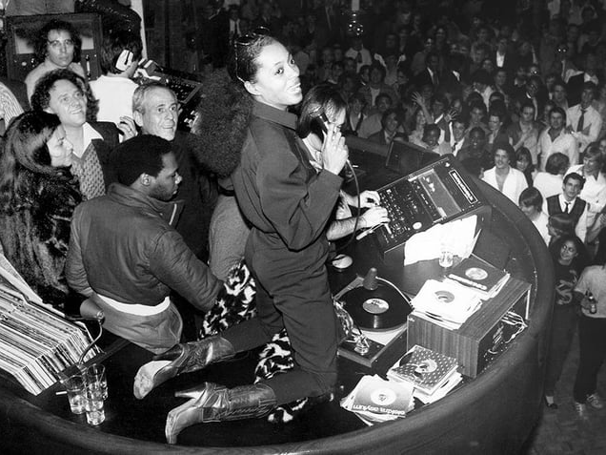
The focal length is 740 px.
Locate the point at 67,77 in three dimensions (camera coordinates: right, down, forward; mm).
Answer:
(-1313, -835, 4173)

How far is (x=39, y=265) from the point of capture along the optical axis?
3558mm

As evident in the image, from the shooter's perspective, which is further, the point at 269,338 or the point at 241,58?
the point at 269,338

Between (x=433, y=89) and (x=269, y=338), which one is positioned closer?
(x=269, y=338)

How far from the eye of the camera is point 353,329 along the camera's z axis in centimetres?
331

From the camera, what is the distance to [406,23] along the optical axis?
9452 mm

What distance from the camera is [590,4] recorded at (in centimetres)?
928

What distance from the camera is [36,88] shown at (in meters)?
4.19

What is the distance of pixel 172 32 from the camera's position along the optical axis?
9361 millimetres

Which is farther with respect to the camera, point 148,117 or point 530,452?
point 530,452

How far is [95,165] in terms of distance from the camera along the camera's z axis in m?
4.15

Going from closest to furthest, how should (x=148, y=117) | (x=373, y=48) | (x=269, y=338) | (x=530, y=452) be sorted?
(x=269, y=338) → (x=148, y=117) → (x=530, y=452) → (x=373, y=48)

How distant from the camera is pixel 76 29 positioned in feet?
17.0

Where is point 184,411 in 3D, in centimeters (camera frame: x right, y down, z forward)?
(-44, 68, 275)

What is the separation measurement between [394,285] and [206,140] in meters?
1.38

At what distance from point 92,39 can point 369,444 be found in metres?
3.91

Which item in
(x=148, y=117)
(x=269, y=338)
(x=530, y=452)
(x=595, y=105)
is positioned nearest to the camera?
(x=269, y=338)

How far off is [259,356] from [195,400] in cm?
60

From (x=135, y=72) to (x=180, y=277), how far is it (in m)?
2.48

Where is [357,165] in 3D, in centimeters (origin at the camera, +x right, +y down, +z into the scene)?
(38, -43, 510)

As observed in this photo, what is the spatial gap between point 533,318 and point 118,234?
1835 millimetres

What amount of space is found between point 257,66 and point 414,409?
1417mm

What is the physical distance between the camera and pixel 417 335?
3.13 m
